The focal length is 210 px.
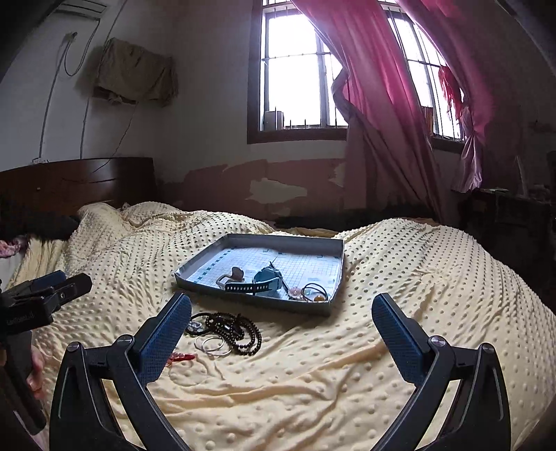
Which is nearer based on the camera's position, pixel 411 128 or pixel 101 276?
pixel 101 276

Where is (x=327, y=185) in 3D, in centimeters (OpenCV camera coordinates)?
(29.1, -29.8, 125.3)

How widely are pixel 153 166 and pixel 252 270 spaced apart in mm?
1629

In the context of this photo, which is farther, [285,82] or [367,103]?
[285,82]

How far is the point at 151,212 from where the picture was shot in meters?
0.934

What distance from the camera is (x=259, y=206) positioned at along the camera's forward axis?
1406mm

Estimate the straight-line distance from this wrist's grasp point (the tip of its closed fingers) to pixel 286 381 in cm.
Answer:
14.8

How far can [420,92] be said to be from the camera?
0.958 m

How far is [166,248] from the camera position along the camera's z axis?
0.559 metres

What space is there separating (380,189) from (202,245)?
1.007m

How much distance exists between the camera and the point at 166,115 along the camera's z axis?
141.7 centimetres

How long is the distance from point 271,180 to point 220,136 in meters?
0.504

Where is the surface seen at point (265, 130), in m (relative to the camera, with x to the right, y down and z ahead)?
(-0.092, -0.699, 1.311)

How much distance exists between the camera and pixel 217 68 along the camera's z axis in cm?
122.3

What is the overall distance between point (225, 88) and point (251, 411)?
1699 mm

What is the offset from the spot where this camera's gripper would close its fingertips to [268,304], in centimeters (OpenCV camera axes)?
(-2.0, 8.3, 22.6)

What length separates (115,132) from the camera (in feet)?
3.546

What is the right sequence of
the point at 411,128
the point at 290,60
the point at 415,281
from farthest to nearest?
1. the point at 290,60
2. the point at 411,128
3. the point at 415,281

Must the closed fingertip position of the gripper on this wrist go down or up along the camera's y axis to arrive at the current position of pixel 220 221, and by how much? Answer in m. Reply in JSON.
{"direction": "up", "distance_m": 0.084}

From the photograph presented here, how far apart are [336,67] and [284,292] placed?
59.05 inches

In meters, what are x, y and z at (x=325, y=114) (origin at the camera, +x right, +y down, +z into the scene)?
(0.309, -0.802, 1.245)

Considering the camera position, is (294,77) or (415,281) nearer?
(415,281)

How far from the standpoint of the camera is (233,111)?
1.287 m

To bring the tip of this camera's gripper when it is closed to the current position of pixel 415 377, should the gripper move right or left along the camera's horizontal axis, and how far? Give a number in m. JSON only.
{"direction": "right", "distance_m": 0.050}

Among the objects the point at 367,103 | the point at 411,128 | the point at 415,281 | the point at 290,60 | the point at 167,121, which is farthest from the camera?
the point at 167,121

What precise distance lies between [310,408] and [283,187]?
4.150 feet

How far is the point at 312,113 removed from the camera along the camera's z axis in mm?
1275
